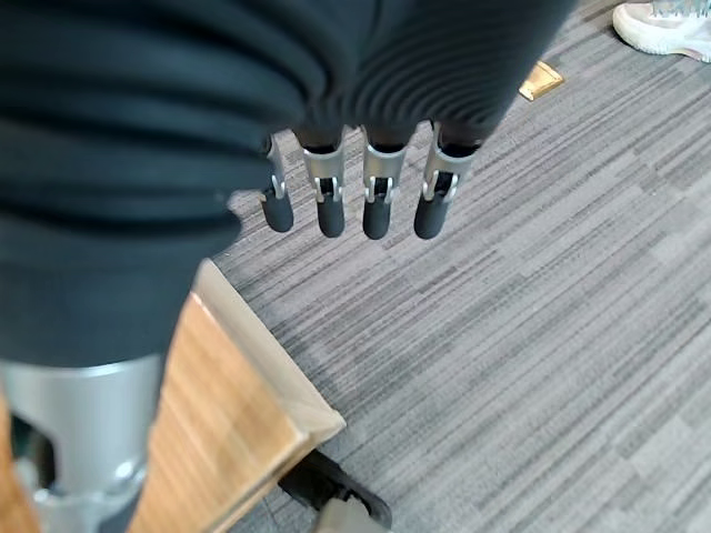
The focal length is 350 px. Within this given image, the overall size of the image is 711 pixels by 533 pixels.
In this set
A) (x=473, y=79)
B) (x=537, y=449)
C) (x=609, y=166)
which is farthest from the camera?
(x=609, y=166)

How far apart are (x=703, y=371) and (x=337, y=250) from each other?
69.9 cm

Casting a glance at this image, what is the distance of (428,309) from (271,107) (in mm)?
646

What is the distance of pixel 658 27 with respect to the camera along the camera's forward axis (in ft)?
2.788

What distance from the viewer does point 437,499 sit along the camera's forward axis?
56.2 centimetres

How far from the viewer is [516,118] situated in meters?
0.835

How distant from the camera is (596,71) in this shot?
0.879m

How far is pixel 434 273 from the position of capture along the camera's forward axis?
70.3 cm

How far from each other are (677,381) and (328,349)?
0.616 m

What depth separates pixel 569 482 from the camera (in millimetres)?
563

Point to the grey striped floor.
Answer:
(534, 333)

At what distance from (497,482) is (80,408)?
26.09 inches

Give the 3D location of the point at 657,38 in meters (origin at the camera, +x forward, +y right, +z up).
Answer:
(0.863, 0.801, 0.618)

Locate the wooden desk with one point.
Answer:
(221,410)

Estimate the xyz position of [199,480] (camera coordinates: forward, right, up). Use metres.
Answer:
(0.152, -0.060, -0.085)

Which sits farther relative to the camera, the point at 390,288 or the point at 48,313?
the point at 390,288

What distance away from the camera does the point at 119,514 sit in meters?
0.067

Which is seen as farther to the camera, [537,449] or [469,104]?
[537,449]

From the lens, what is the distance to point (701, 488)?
0.552m
